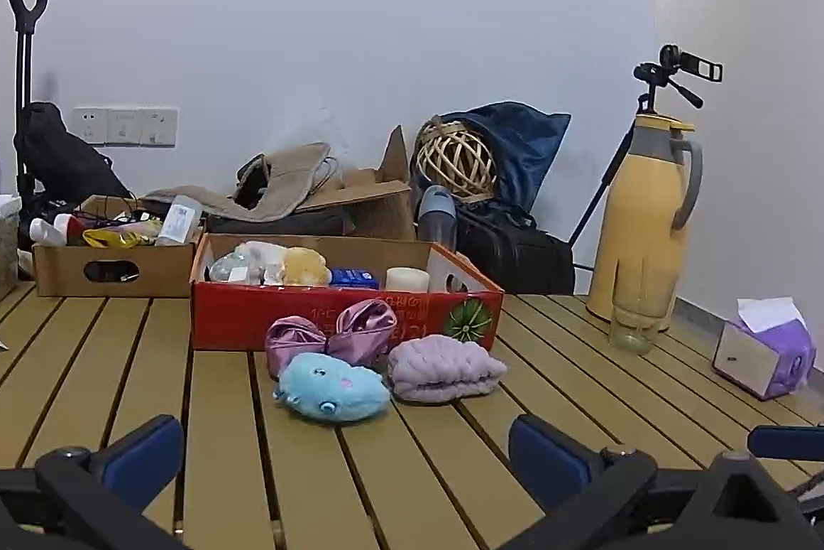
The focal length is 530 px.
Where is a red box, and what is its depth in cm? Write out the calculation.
Position in the image: (228, 319)
Edges: (191, 292), (502, 292)
Apparent size = 502 - 191 = 311 px
True size ≈ 32.2 cm
Distance from the camera = focal length × true size / apparent size = 530 × 32.2 / 311 = 54.9 cm
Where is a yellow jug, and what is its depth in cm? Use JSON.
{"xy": [644, 232], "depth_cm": 65.7}
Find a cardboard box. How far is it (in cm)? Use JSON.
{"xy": [116, 267], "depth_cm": 62.2}
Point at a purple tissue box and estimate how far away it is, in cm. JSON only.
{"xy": [768, 356], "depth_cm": 47.3}
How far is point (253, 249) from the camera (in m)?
0.67
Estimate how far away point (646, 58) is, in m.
1.37
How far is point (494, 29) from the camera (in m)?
1.25
